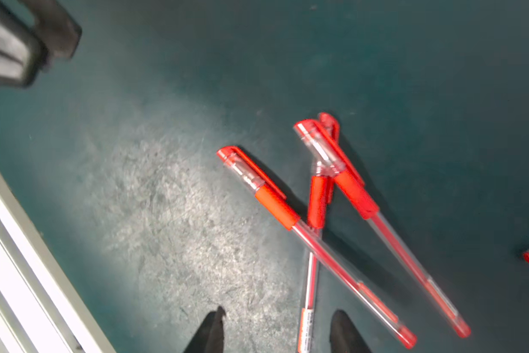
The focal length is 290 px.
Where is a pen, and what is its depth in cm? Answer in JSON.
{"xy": [239, 164], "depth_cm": 18.5}
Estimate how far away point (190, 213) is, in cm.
19.3
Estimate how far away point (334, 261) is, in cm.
17.9
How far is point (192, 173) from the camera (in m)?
0.193
